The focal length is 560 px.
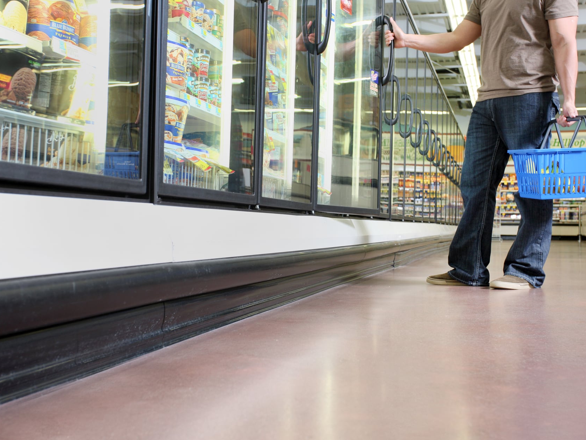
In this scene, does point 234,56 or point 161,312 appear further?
point 234,56

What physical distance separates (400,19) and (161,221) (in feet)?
16.1

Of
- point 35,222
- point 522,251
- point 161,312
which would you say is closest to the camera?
point 35,222

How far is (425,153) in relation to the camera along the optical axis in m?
6.34

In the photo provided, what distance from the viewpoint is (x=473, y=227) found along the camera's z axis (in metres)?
2.76

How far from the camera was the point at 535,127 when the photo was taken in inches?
100

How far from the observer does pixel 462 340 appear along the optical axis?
1.45 meters

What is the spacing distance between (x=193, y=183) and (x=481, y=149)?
5.31 ft

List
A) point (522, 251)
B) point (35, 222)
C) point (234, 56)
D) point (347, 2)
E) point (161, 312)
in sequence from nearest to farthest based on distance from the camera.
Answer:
point (35, 222)
point (161, 312)
point (234, 56)
point (522, 251)
point (347, 2)

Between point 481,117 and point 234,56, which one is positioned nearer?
point 234,56

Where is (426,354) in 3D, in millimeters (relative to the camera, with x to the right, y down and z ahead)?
(305, 307, 1288)

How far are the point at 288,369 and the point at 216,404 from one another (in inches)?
10.0

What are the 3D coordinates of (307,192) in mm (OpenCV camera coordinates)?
(66, -129, 2624)

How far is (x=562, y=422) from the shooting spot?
0.84m

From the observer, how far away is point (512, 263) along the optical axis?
273cm

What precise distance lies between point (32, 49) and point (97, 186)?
1.24 feet

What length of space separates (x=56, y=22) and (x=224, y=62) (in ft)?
2.48

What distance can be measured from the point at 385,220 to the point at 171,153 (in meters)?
2.98

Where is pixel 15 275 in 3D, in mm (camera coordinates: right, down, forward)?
(-440, 87, 906)

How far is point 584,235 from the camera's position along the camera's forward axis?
16.0 metres

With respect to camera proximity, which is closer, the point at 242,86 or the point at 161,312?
the point at 161,312

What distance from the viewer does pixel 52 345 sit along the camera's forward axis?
100cm

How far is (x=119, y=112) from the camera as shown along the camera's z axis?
1.37 metres
